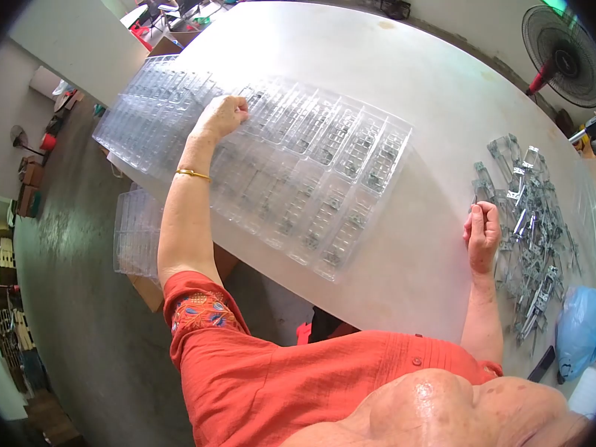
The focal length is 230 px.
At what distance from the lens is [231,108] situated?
35.9 centimetres

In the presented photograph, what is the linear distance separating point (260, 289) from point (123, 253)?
69.2cm

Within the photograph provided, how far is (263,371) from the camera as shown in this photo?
0.652 ft

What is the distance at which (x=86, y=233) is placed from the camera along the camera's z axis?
4.980 feet

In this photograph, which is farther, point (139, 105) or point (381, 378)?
point (139, 105)

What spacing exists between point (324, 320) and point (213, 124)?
51.7 cm

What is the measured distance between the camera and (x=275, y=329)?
1.113 metres

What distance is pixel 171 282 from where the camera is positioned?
265mm

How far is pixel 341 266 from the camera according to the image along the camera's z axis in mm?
412

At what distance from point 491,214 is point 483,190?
0.381 ft

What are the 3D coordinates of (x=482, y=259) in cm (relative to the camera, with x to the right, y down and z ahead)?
(33.6, 6.2, 31.0)

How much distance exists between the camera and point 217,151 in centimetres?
45.4

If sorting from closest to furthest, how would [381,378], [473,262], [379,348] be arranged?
[381,378]
[379,348]
[473,262]

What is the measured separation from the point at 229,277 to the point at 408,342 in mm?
1046

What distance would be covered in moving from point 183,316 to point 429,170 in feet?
1.643

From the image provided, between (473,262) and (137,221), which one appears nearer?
(473,262)

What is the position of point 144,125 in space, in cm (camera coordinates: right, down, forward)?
(-38.5, -25.0, 44.0)

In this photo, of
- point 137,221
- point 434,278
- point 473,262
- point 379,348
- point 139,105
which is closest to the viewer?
point 379,348

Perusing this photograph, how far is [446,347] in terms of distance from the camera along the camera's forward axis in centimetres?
24.1

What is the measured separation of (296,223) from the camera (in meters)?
0.423

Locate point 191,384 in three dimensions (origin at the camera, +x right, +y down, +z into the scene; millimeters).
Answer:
(-105, 158, 165)

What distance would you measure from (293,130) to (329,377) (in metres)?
0.432
